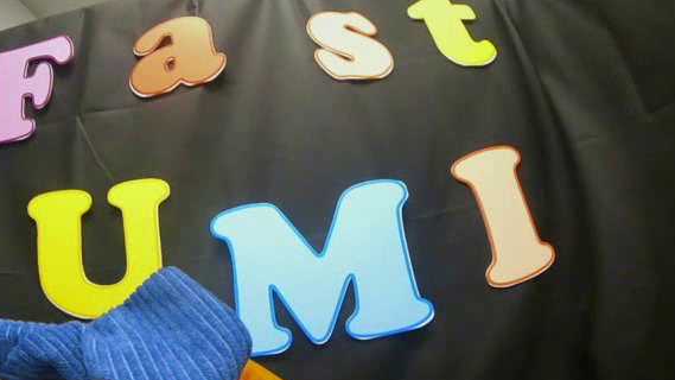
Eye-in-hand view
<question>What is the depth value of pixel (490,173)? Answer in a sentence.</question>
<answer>In this image, the depth of pixel (490,173) is roughly 0.760m.</answer>
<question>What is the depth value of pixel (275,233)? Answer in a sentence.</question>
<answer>In this image, the depth of pixel (275,233) is roughly 0.689m.</answer>
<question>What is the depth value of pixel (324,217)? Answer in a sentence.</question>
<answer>In this image, the depth of pixel (324,217) is roughly 0.711m.</answer>
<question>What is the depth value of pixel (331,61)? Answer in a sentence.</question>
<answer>In this image, the depth of pixel (331,61) is roughly 0.823m.</answer>
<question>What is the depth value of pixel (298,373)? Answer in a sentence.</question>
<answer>In this image, the depth of pixel (298,373) is roughly 0.614m.</answer>
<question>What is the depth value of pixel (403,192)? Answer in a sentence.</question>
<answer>In this image, the depth of pixel (403,192) is roughly 0.734m.</answer>
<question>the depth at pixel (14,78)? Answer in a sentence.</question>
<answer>Relative to the camera, pixel (14,78) sits at a depth of 0.716m.</answer>
